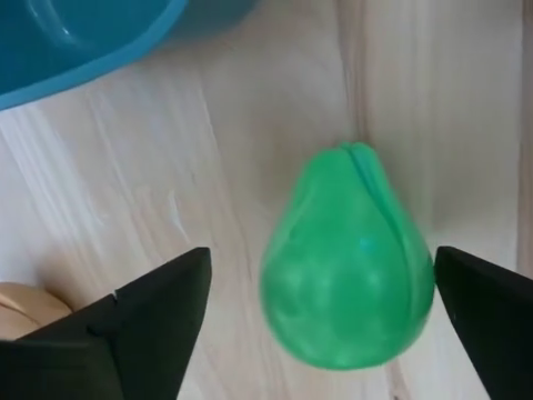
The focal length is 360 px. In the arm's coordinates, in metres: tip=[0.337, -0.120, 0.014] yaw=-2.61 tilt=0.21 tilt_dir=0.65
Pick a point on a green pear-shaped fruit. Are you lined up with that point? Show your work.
Green pear-shaped fruit: at (349, 271)
Spot straight below the gripper: (326, 267)
Gap right in the picture ≈ 0.008 m
Gap up in the picture ≈ 0.007 m
Picture right, in the arm's axes = (cos(yaw), sin(yaw)) = (cos(-2.61), sin(-2.61)) = (-0.862, -0.507)
Picture up, in the arm's axes = (-sin(yaw), cos(yaw)) = (0.507, -0.862)
Move = gap right * picture right + gap up * picture up = 0.008 * (-0.862, -0.507) + 0.007 * (0.507, -0.862) = (-0.003, -0.010) m
Goal = tip + move = (0.337, -0.120) + (-0.003, -0.010) = (0.334, -0.130) m
Length of the move = sqrt((-0.003)^2 + (-0.010)^2) = 0.010 m
Lined up (within 0.02 m)? 0.010 < 0.02, so yes
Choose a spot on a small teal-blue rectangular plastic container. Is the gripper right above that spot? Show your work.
Small teal-blue rectangular plastic container: at (22, 49)
Spot straight below the gripper: (326, 267)
Gap right in the picture ≈ -0.094 m
Gap up in the picture ≈ 0.062 m
Picture right, in the arm's axes = (cos(yaw), sin(yaw)) = (cos(-2.61), sin(-2.61)) = (-0.862, -0.507)
Picture up, in the arm's axes = (-sin(yaw), cos(yaw)) = (0.507, -0.862)
Move = gap right * picture right + gap up * picture up = -0.094 * (-0.862, -0.507) + 0.062 * (0.507, -0.862) = (0.112, -0.006) m
Goal = tip + move = (0.337, -0.120) + (0.112, -0.006) = (0.449, -0.126) m
Length of the move = sqrt(0.112^2 + (-0.006)^2) = 0.112 m
Lined up (within 0.02 m)? 0.112 >= 0.02, so no
